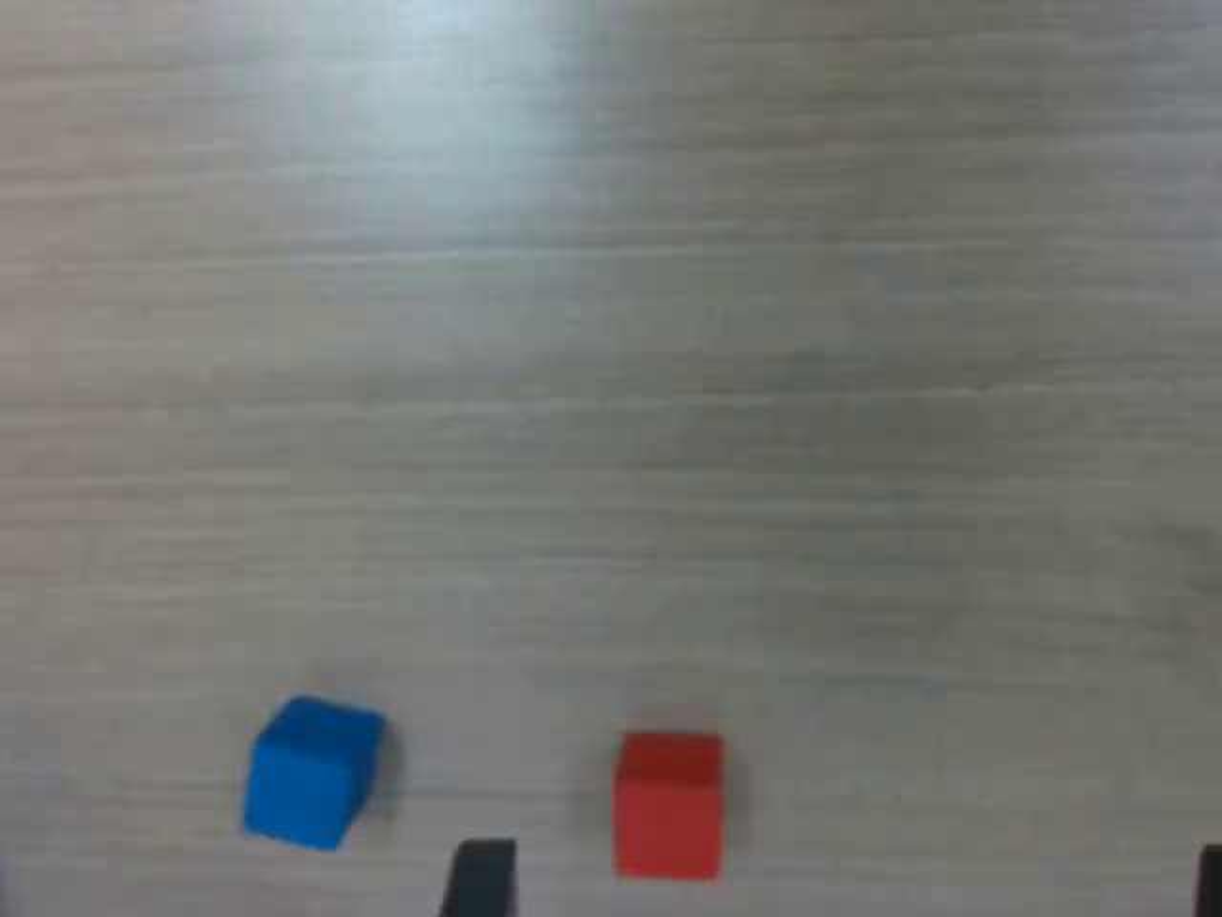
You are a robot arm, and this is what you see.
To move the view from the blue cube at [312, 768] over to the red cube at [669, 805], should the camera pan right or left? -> right
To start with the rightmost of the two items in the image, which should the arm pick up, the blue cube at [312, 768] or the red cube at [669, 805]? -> the red cube
